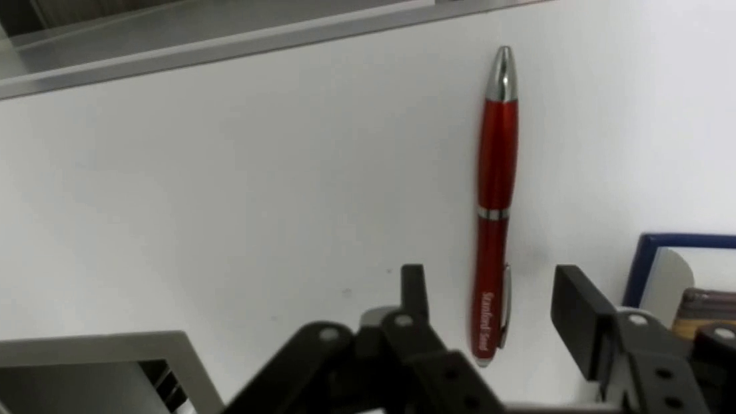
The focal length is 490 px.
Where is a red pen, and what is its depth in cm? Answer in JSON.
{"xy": [499, 157], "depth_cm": 16.5}
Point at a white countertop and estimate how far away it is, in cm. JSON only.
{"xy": [268, 200], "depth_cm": 19.0}
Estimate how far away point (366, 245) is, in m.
0.195
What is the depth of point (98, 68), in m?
0.178
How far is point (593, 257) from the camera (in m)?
0.187
